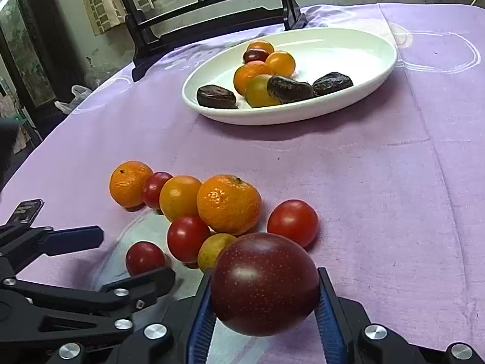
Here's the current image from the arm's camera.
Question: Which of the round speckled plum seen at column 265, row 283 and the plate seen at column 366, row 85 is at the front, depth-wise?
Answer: the round speckled plum

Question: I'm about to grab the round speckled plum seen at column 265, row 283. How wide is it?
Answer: 0.039 m

